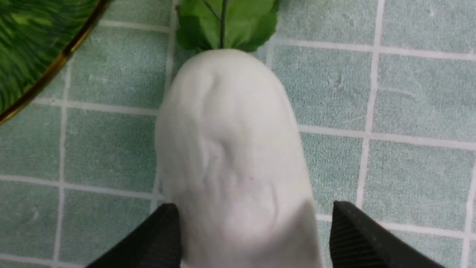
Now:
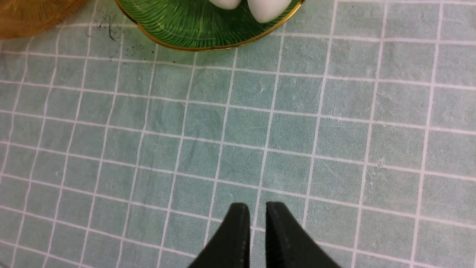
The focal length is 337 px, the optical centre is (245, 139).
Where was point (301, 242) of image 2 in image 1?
on the gripper
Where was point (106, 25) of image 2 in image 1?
out of view
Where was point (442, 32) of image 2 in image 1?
[376, 113]
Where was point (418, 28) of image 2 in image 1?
[333, 100]
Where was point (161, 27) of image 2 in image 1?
out of view
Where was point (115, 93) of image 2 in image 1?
out of view
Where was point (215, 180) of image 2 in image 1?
out of view
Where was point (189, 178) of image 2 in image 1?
out of view
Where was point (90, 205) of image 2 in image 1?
out of view
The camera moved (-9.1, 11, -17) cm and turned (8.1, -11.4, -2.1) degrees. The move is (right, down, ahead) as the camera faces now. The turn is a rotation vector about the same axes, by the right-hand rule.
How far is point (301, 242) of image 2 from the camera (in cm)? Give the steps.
In image 1: it moves with the camera, so can't triangulate
Depth ≈ 8.7 cm
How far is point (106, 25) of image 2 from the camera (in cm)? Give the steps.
In image 1: out of view, so can't triangulate
Depth ≈ 41.7 cm
